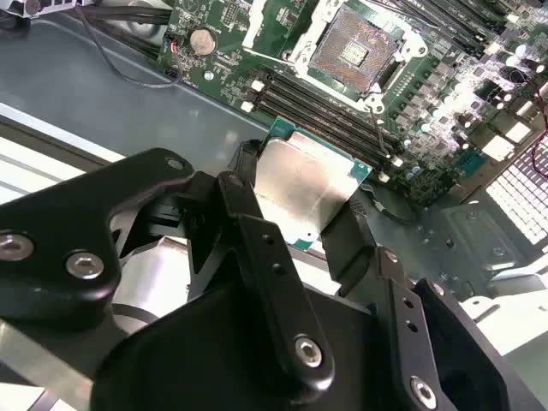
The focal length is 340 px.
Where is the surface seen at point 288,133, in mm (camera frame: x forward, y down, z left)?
(141, -29, -7)

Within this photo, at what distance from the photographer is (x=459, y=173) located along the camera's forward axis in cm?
33.6

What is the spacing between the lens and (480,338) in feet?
0.313

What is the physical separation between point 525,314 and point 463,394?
0.636 feet

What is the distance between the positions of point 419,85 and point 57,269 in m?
0.302

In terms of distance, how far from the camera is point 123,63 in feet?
0.899

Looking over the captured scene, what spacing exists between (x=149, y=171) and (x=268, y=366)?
0.064 m

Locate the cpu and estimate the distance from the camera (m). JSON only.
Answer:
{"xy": [300, 180], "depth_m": 0.146}

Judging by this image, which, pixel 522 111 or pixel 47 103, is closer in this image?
pixel 47 103

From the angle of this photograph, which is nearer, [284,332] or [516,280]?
[284,332]

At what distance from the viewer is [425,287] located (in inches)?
4.42

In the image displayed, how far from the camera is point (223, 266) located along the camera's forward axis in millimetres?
94

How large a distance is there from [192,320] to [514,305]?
24.9 cm

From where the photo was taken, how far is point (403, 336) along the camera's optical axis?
0.265 ft

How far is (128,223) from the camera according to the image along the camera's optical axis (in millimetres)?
90

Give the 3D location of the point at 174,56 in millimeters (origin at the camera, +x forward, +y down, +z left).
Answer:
(283, -122, 83)

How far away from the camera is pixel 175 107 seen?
26.5 cm

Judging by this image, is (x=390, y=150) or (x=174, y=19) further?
(x=390, y=150)
